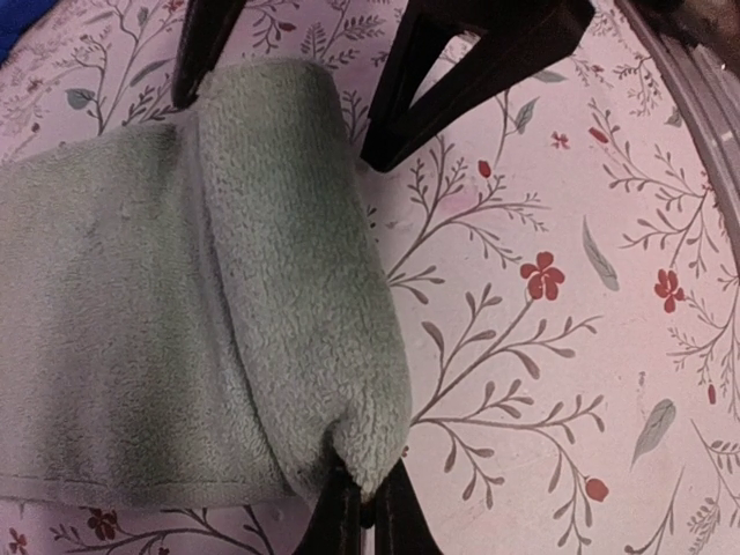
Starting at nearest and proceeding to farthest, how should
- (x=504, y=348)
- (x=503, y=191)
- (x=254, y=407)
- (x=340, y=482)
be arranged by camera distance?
(x=340, y=482) → (x=254, y=407) → (x=504, y=348) → (x=503, y=191)

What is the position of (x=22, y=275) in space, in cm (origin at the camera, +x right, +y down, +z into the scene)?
(-12.9, 0.1, 10.9)

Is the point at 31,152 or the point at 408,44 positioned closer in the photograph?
the point at 408,44

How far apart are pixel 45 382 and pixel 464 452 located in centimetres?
13.9

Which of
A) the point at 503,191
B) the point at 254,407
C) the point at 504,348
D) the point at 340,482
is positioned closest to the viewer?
the point at 340,482

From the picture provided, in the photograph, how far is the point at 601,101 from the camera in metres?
0.170

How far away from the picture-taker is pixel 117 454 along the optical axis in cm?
9.4

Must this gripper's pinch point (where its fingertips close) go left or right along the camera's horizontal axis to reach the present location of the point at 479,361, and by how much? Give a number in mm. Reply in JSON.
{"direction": "right", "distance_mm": 35}

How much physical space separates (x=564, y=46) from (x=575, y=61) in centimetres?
11.9

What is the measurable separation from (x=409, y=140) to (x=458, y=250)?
41 millimetres

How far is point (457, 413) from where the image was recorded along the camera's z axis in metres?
0.113

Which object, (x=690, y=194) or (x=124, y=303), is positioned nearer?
(x=124, y=303)

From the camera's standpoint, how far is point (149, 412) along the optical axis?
0.099m

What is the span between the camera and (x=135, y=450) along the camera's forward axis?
9.5 cm

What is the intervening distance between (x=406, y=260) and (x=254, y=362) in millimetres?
63

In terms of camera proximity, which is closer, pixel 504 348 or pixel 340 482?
pixel 340 482

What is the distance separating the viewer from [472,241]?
5.32 inches

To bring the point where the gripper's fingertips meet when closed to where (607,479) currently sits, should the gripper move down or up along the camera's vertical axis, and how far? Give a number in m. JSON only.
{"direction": "down", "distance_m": 0.019}

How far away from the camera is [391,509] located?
67mm

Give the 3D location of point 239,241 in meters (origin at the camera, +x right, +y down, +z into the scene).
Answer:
(-0.031, -0.008, 0.093)

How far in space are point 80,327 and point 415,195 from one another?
12.7 cm

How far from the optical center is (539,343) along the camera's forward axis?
0.400ft

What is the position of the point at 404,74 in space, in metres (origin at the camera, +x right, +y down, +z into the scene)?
(0.013, -0.069, 0.126)

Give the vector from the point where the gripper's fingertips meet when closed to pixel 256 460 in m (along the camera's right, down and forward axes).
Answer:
(-0.030, -0.001, 0.002)

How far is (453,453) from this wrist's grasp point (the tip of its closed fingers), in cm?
3.0

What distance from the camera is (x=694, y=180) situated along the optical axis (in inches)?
6.07

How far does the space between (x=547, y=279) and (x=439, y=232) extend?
4.2 cm
